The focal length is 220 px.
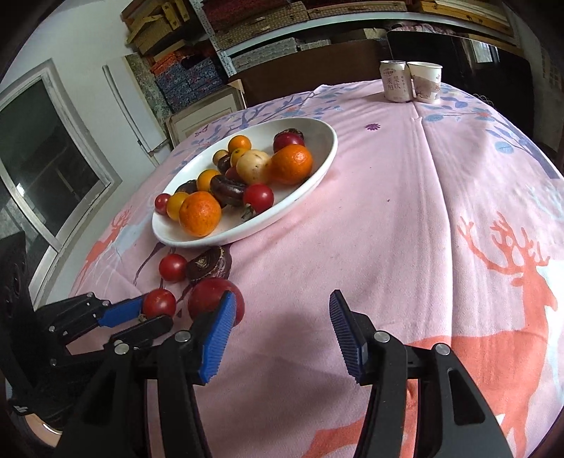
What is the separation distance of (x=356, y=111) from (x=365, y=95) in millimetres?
120

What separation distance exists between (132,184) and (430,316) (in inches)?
61.48

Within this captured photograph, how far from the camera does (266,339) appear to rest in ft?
0.44

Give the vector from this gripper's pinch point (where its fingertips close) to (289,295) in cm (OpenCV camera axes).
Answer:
(0.3, 0.4, 2.4)

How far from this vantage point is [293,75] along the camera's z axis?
0.94m

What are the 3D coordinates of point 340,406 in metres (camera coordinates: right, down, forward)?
(0.031, 0.091, 0.089)

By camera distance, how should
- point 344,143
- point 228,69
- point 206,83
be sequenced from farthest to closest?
point 206,83 → point 228,69 → point 344,143

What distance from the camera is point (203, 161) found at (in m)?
0.34

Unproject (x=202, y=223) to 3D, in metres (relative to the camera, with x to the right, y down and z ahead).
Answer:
(-0.079, -0.016, 0.200)

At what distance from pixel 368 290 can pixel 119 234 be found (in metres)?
0.44

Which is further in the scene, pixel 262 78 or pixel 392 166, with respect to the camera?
pixel 262 78

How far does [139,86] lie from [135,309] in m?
1.71

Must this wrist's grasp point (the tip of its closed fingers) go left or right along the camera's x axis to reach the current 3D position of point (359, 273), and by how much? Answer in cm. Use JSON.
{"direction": "right", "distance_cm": 5.2}

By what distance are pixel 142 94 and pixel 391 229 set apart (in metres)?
1.76

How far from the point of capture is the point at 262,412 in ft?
0.33

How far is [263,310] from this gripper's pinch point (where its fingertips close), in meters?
0.03

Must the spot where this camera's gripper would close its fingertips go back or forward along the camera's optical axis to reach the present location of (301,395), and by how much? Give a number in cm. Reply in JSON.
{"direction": "back", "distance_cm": 2.8}

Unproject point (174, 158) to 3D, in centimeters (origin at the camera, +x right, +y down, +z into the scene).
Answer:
(-30.1, -22.5, 51.6)

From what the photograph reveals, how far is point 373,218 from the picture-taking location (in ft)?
0.57

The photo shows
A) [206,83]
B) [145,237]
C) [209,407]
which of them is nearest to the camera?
[209,407]

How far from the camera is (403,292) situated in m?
0.12

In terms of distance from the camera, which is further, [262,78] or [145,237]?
[262,78]

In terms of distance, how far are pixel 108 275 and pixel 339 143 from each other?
412mm

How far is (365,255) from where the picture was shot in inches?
6.01

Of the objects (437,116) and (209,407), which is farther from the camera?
(437,116)

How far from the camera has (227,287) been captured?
145 millimetres

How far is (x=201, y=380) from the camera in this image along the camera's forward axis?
60 mm
